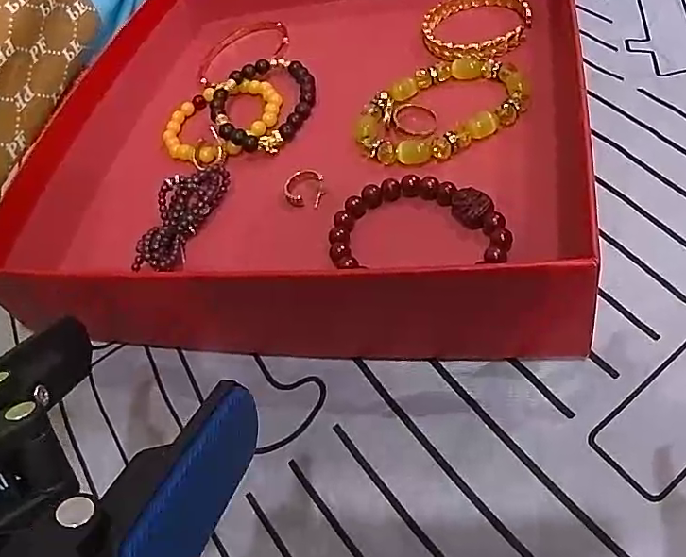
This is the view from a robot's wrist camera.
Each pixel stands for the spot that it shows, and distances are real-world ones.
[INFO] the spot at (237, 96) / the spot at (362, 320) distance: 183 mm.
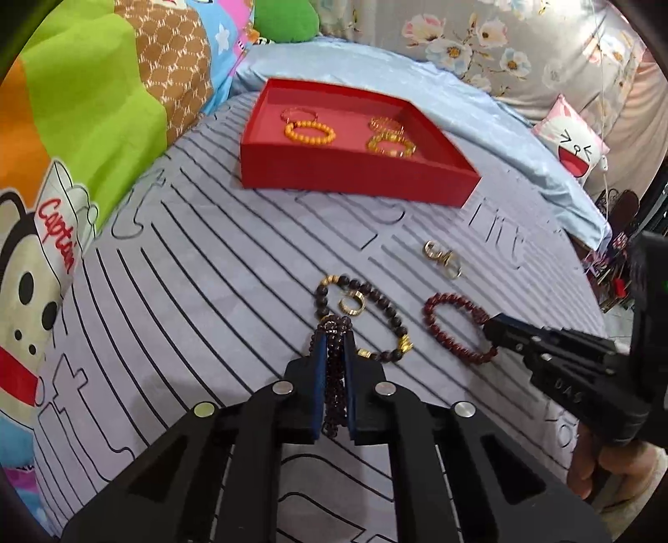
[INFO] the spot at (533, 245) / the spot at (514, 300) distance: 133 mm.
